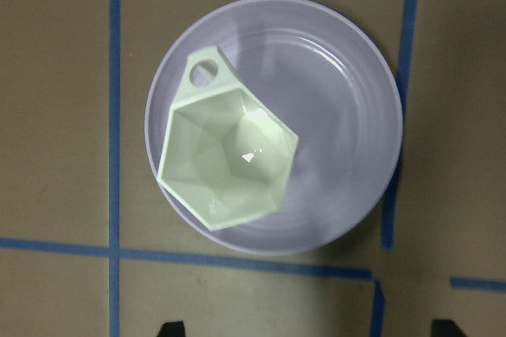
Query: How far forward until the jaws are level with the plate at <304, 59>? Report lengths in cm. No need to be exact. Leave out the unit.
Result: 17
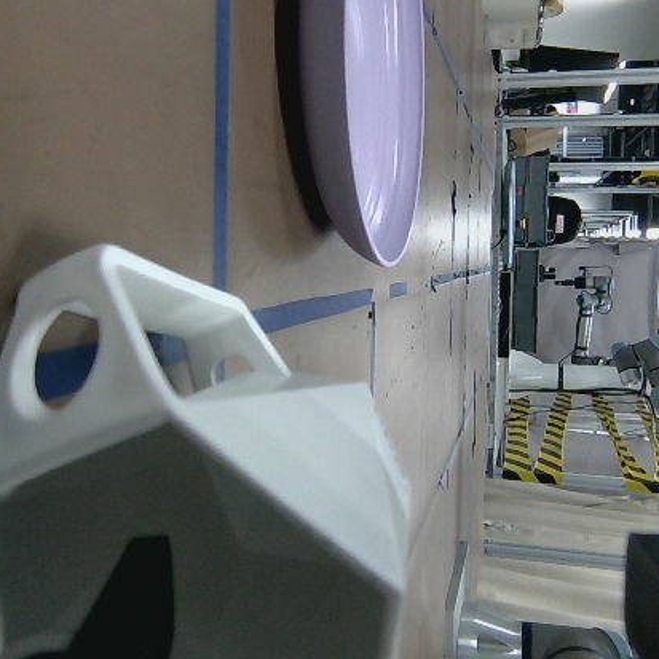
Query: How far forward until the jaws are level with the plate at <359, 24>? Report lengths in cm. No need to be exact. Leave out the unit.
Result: 25
